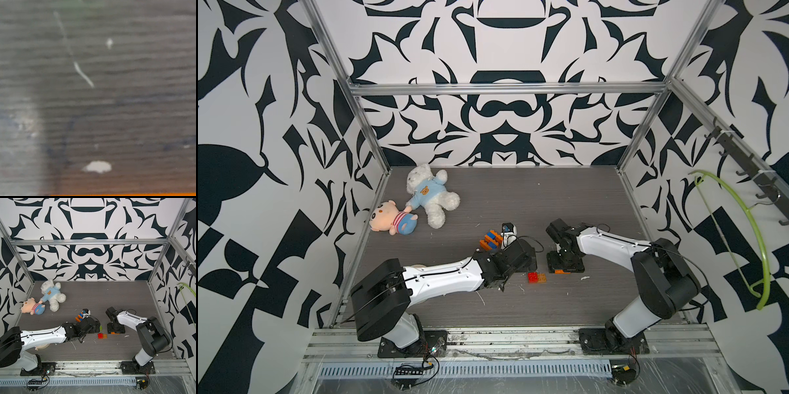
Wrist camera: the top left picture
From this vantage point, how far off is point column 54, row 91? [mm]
72 mm
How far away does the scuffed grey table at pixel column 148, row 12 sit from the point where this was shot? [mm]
59 mm
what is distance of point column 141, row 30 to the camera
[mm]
61 mm
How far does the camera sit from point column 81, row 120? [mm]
75 mm
